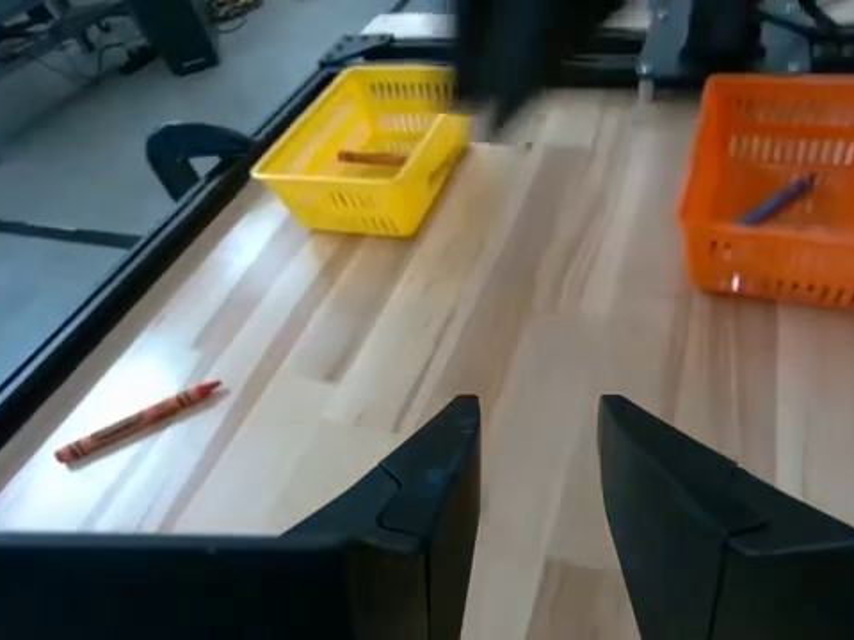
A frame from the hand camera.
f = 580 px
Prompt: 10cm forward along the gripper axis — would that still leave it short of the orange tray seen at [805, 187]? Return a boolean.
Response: True

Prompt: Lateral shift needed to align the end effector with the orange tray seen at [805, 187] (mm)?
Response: 185mm to the right

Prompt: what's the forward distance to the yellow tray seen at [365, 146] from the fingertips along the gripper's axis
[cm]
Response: 40.5cm

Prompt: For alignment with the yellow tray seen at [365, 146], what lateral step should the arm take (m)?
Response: 0.118m to the left

